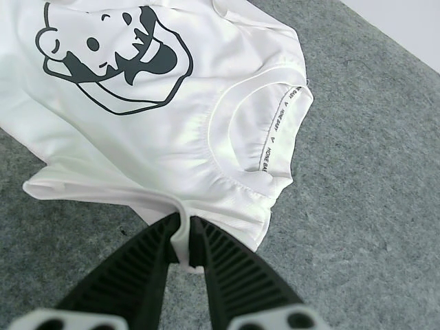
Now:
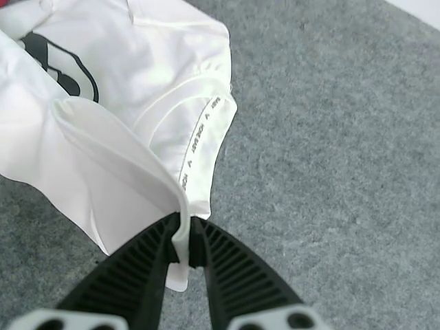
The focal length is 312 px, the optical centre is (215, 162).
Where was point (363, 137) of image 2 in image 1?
[396, 170]
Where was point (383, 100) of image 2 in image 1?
[416, 142]
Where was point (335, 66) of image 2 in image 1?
[373, 102]
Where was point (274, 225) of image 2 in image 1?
[306, 234]
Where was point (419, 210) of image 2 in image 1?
out of view
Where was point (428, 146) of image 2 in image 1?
out of view
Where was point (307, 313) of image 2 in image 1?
on the gripper
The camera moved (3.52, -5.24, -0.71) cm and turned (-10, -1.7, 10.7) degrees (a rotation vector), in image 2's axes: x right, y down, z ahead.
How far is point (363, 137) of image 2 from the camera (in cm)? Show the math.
In image 1: (396, 170)
Lens distortion: small
Without the rotation = (396, 170) rotated by (10, 1.7, -10.7) degrees = (406, 79)
Shift in y = 79 − 137 = -58 px
Pixels from centre = 79 − 162 = -83 px
Depth = (focal length × move down − pixels from centre × move ahead) ÷ shift = (312 × (-5.24) − (-83) × (-0.71)) ÷ (-58) = (-1634.88 − 58.93) ÷ (-58) = -1693.81 ÷ (-58) = 29.2 cm
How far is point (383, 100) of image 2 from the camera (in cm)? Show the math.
In image 1: (416, 142)
Lens distortion: small
Without the rotation = (416, 142) rotated by (10, 1.7, -10.7) degrees = (424, 45)
Shift in y = 45 − 100 = -55 px
Pixels from centre = 45 − 162 = -117 px
Depth = (focal length × move down − pixels from centre × move ahead) ÷ shift = (312 × (-5.24) − (-117) × (-0.71)) ÷ (-55) = (-1634.88 − 83.07) ÷ (-55) = -1717.95 ÷ (-55) = 31.2 cm
